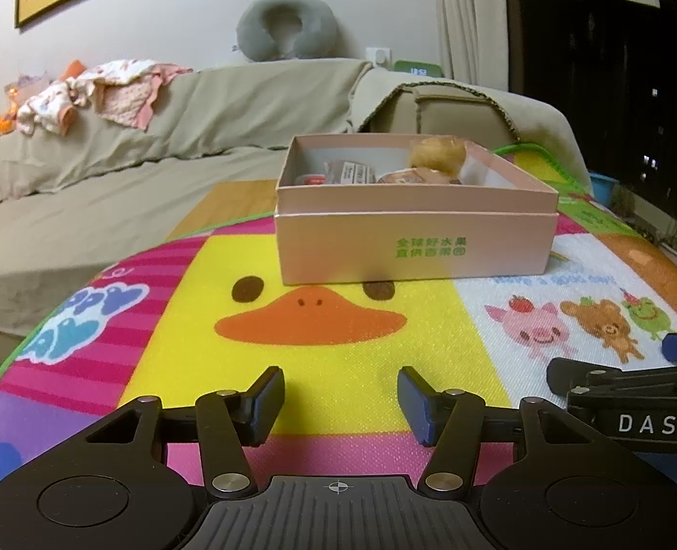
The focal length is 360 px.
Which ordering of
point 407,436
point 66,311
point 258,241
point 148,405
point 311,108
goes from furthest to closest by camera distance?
point 311,108 → point 258,241 → point 66,311 → point 407,436 → point 148,405

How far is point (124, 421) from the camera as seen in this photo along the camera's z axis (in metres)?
0.08

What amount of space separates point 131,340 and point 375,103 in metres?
0.64

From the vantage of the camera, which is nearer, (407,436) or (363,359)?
(407,436)

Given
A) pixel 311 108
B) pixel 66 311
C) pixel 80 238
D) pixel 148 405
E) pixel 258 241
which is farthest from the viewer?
pixel 311 108

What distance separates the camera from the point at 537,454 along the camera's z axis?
6.2 centimetres

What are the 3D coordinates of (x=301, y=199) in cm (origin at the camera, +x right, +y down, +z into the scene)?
(-2.2, -4.6, 21.5)

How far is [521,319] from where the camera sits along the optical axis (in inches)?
8.19

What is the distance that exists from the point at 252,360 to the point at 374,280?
102 millimetres

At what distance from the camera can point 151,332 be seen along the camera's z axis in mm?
198

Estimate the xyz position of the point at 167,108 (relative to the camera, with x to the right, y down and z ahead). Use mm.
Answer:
(-526, -522, 946)

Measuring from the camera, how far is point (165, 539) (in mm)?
40

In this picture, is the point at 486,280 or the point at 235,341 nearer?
the point at 235,341

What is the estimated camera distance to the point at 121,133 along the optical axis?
95.1cm

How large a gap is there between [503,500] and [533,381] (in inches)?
5.32

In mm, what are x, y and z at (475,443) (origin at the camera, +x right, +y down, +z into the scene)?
(31, 38, 72)

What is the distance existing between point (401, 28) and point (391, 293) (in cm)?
123.8

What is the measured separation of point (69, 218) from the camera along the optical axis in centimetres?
61.9

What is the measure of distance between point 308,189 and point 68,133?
1240mm

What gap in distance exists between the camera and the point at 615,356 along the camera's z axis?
171 millimetres

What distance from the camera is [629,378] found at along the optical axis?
0.10 metres

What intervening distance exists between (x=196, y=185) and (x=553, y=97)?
905mm

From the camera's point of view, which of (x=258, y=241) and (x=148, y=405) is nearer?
(x=148, y=405)
